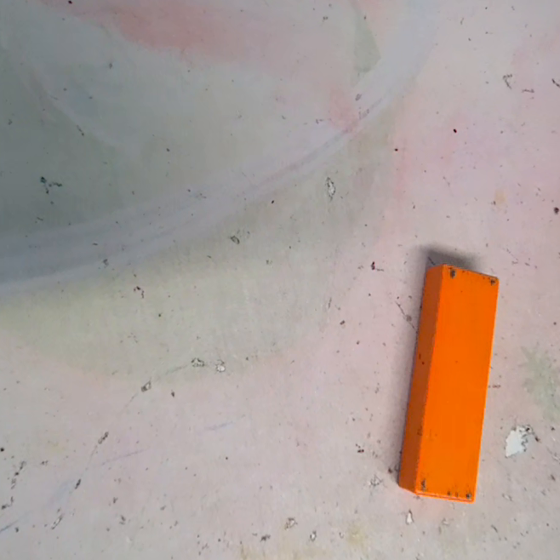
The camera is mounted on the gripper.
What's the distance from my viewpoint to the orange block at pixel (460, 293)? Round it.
It's about 9 in away.
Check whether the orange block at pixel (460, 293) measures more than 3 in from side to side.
no
